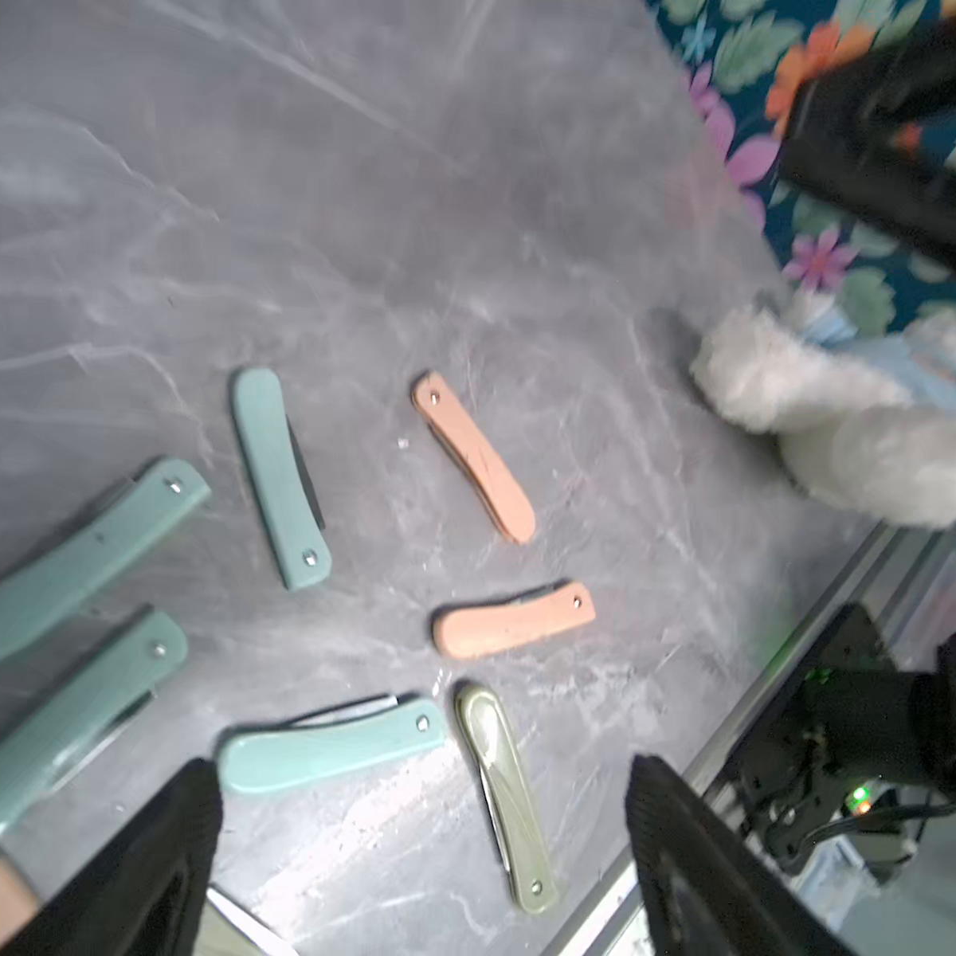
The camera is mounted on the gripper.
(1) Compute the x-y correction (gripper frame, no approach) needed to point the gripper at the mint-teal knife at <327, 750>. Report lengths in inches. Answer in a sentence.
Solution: In the end effector's frame, pointing the fingers straight at the mint-teal knife at <327, 750> calls for a shift of 1.8 in left and 4.3 in down.
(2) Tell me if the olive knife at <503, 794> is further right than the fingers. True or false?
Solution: True
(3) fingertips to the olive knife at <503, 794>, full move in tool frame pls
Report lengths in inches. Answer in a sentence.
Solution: Measured from the fingertips in the gripper frame, the olive knife at <503, 794> lies 1.2 in right, 5.8 in down and 3.9 in forward.
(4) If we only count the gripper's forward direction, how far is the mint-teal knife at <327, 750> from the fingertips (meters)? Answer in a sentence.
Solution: Depth-wise, along the approach, the mint-teal knife at <327, 750> lies in front of the fingers by 0.092 m.
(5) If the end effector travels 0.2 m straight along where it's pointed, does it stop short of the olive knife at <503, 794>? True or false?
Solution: False
